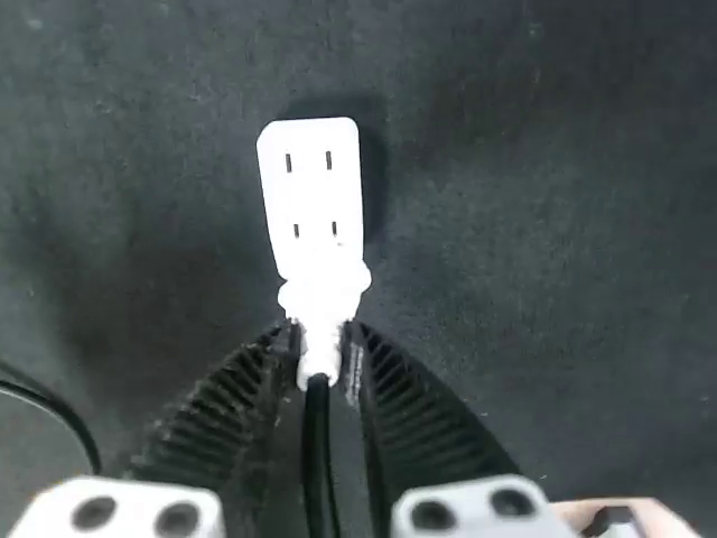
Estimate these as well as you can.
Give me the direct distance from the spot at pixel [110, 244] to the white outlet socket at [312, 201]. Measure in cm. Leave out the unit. 8.6
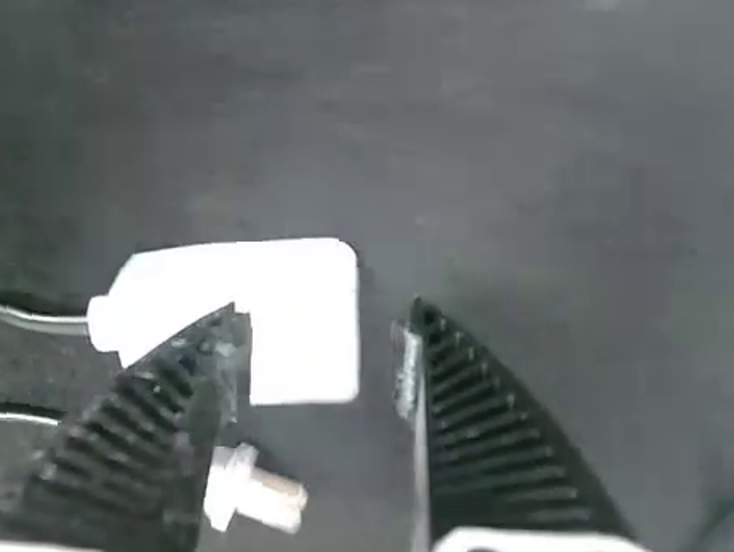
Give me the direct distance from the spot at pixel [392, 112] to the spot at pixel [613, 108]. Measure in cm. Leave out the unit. 4.2
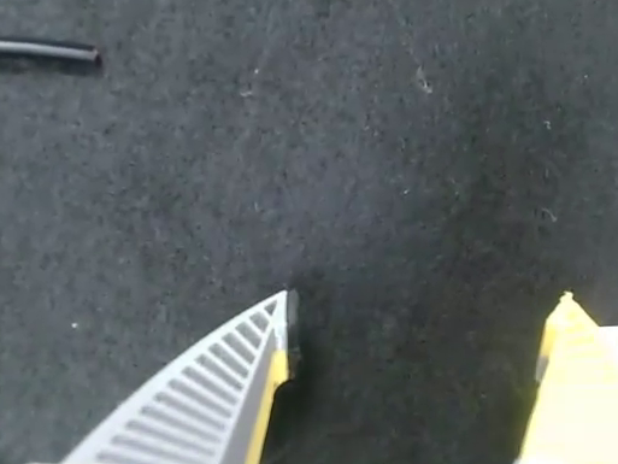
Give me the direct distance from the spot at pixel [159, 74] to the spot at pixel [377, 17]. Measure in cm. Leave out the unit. 6.3
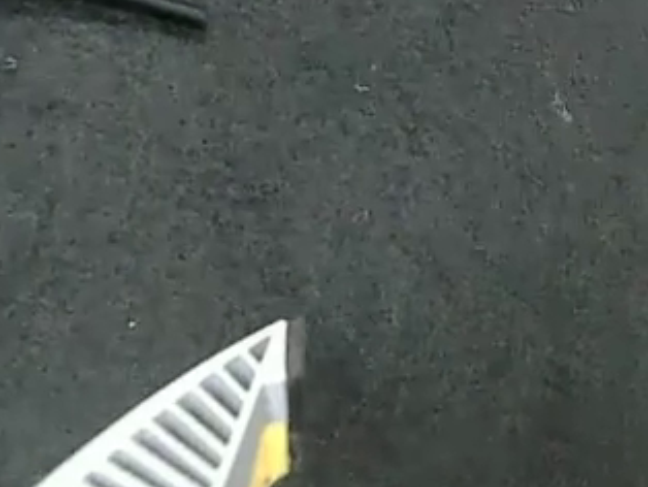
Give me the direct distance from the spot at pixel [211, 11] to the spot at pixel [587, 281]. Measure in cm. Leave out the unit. 9.8
